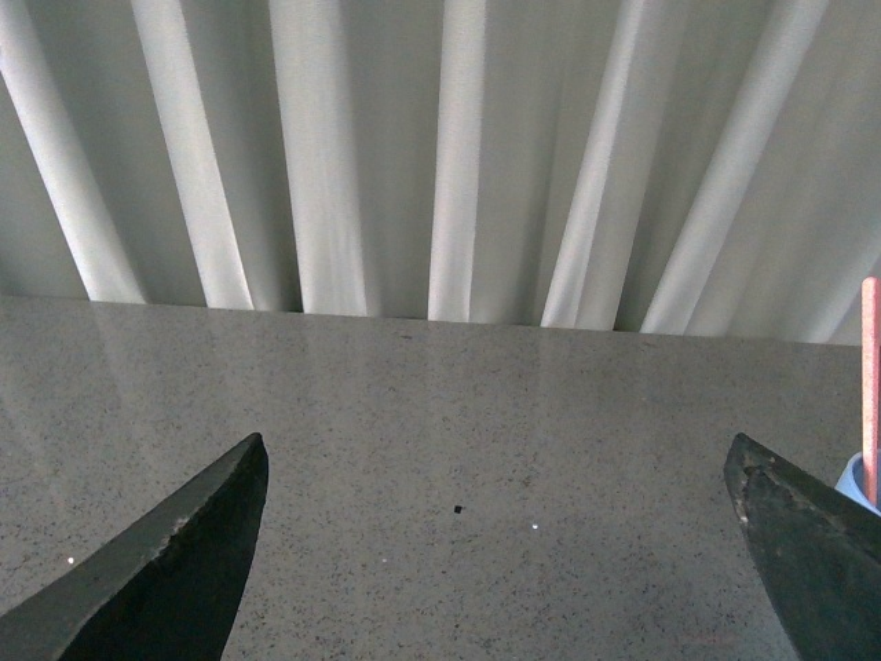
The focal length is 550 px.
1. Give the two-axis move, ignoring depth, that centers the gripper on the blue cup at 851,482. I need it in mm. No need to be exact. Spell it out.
Two hundred thirty-six millimetres to the right / one hundred sixty-six millimetres down.
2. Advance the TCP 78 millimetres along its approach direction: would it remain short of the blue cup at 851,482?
Yep.
